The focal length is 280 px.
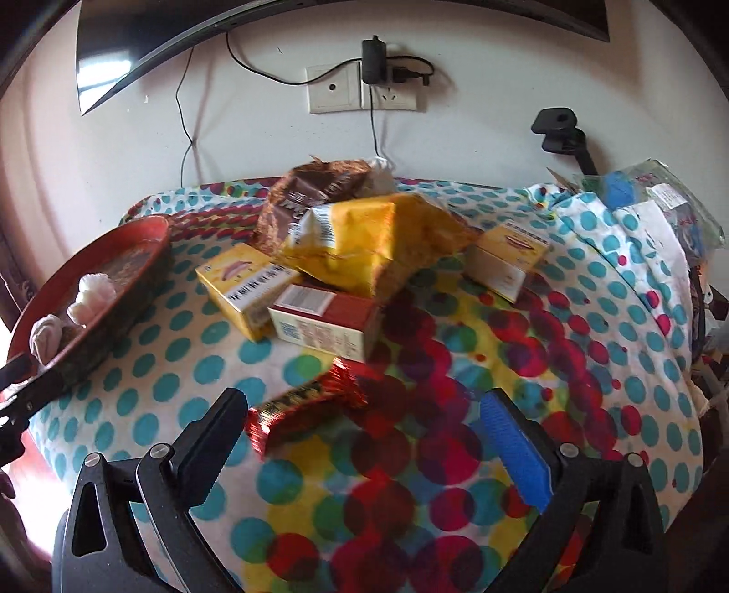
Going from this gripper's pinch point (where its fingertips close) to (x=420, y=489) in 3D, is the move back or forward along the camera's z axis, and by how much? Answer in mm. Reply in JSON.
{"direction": "back", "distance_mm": 19}

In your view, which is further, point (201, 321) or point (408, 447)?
point (201, 321)

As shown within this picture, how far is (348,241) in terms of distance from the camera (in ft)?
0.58

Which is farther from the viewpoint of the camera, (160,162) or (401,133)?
(160,162)

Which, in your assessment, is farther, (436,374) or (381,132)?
(381,132)

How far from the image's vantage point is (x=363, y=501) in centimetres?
10.8

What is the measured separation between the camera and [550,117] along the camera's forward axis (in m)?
0.27

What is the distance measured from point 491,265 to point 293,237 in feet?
0.47

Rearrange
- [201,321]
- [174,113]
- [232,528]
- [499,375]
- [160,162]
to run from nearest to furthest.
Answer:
[232,528], [499,375], [201,321], [174,113], [160,162]

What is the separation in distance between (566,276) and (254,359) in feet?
0.92

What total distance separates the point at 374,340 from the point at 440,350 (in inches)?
1.66

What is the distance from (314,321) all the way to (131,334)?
7.47 inches

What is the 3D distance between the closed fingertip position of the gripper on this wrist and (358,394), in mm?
7

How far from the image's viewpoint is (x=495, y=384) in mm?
148

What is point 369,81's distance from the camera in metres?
0.29

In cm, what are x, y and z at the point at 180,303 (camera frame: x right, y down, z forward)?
(-16.9, -0.6, 21.9)

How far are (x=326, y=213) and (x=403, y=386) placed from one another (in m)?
0.12

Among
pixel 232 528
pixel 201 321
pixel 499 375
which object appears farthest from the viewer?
pixel 201 321

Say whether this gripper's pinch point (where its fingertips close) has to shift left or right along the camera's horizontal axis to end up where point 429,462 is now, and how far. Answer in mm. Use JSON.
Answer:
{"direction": "right", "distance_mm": 31}

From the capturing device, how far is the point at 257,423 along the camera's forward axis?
0.12 meters

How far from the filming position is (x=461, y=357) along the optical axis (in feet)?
0.54

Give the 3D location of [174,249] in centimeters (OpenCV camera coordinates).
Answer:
(-24.6, -7.9, 29.9)

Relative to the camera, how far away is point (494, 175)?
15.65 inches

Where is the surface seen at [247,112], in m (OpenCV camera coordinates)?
(-0.203, -0.344, 0.370)

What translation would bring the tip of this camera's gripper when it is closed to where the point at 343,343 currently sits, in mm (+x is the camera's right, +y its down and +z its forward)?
(-12, -17, 29)

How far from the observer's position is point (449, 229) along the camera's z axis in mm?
182

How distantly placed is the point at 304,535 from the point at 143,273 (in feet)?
0.79
